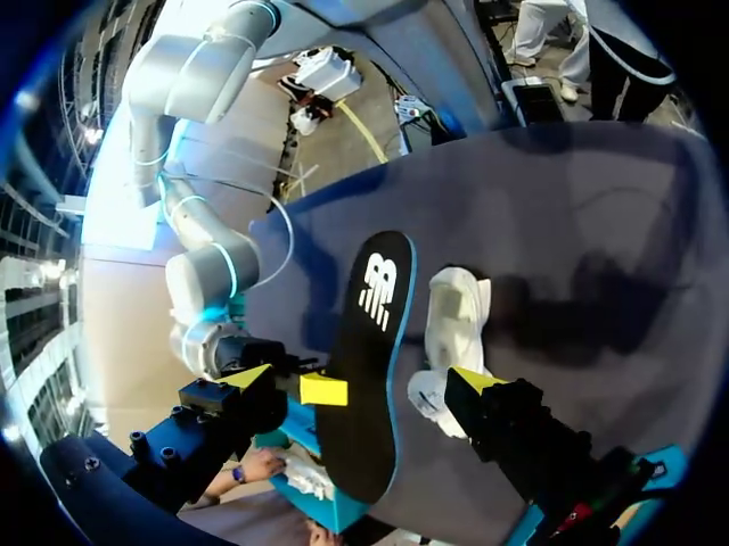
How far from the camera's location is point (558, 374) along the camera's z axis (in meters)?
0.270

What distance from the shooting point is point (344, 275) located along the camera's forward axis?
0.578 meters

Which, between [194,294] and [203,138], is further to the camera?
[203,138]

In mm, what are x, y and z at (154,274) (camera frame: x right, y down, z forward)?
(-1789, -34, 1501)

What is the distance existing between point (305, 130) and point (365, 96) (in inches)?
28.45

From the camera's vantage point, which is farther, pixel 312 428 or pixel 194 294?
pixel 312 428

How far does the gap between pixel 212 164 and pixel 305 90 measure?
53.00 inches

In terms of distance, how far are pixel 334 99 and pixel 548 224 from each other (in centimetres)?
235.2

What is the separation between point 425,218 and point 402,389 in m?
0.348

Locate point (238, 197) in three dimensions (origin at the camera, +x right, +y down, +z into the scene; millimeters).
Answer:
(-1163, -766, 1967)

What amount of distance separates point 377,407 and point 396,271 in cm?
10.6

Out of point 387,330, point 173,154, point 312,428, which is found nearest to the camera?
point 387,330

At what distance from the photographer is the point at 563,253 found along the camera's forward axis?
0.286 m

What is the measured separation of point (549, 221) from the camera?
30.2 centimetres

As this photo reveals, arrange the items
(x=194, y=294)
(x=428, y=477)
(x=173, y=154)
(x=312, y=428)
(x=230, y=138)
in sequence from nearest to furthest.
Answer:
(x=194, y=294)
(x=428, y=477)
(x=312, y=428)
(x=173, y=154)
(x=230, y=138)

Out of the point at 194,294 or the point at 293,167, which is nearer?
the point at 194,294

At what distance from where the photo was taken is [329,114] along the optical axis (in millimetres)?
1916

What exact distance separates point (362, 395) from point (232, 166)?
2.360m

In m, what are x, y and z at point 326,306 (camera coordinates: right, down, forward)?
(-0.092, 0.071, 0.610)

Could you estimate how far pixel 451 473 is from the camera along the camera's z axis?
1.151ft

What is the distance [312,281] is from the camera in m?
0.651

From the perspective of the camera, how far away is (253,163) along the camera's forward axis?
2015 mm

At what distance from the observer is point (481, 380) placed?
8.1 centimetres
